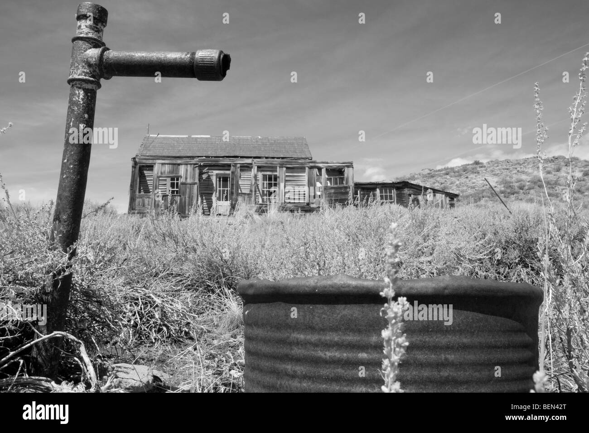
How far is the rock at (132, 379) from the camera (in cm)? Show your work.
Edge pixels: (113, 375), (153, 379)
True size ≈ 23.1 cm
Apparent size = √((153 - 113)² + (379 - 375)²) = 40 px
Focal length ≈ 440 px
Depth = focal length × true size / apparent size = 440 × 23.1 / 40 = 254.1 cm
